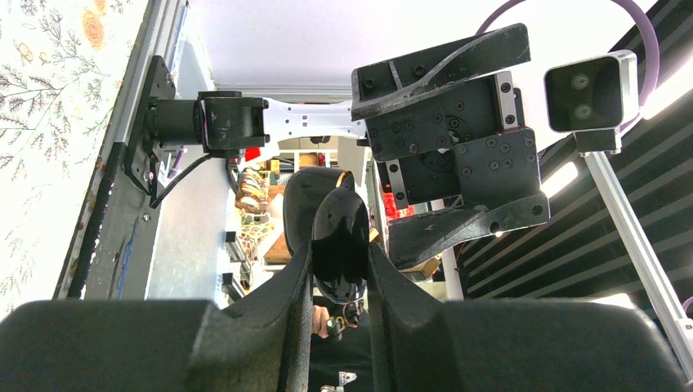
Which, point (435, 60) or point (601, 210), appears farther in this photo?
point (601, 210)

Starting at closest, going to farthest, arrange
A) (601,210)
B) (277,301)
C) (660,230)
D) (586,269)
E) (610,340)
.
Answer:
(610,340), (277,301), (660,230), (601,210), (586,269)

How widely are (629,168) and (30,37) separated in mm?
2647

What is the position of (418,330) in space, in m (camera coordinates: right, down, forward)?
(0.010, 0.018, 0.049)

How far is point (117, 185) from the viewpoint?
1.292ft

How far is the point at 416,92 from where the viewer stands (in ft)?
0.545

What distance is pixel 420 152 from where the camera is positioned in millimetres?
229

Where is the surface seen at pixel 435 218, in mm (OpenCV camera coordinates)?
(52, 11, 209)

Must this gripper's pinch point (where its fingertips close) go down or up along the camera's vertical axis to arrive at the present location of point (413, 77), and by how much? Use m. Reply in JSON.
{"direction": "up", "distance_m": 0.093}

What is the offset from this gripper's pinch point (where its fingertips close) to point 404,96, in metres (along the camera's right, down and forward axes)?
(0.028, -0.066, 0.012)

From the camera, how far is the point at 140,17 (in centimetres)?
47.1

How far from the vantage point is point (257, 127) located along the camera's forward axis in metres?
0.480

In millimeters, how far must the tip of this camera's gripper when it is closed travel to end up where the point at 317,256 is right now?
19

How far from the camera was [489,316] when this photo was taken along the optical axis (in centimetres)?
3.5

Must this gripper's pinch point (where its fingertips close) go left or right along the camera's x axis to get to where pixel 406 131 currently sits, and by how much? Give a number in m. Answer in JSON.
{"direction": "right", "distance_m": 0.040}

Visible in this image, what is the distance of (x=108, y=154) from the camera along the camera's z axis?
1.276ft

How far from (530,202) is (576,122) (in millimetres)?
58

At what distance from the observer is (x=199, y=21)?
0.697 metres

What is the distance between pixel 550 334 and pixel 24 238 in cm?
35.7

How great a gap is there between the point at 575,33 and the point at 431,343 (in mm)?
971

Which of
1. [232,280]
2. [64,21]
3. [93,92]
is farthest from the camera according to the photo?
[232,280]

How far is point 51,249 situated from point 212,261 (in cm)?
49.3

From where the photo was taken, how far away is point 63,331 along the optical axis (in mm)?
32

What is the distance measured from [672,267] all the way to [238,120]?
2.389 metres

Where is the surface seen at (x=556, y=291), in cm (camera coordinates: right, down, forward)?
(169.2, 74.8, 282.3)

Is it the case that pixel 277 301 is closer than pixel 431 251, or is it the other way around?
pixel 277 301

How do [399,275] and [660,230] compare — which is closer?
[399,275]
